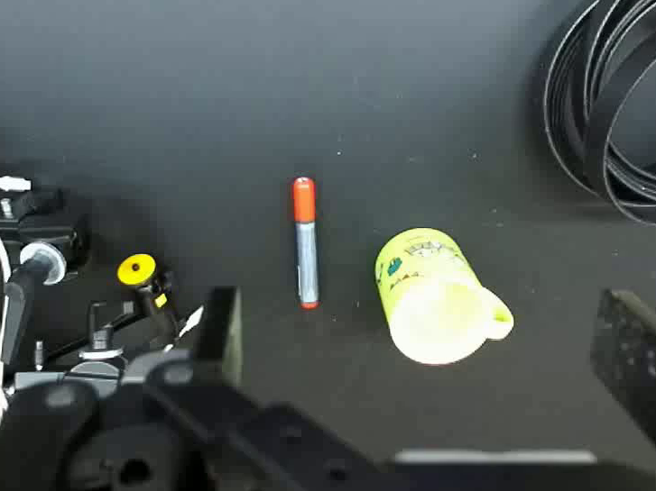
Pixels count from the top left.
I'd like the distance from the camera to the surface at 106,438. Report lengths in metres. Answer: ~0.107 m.
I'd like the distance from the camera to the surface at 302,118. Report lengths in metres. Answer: ~0.564 m.
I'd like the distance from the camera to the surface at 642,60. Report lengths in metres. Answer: ~0.482 m.
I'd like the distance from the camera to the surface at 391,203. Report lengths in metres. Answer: ~0.608 m.
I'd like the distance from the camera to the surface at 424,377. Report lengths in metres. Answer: ~0.708 m.
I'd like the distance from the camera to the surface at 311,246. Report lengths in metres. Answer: ~0.604 m.
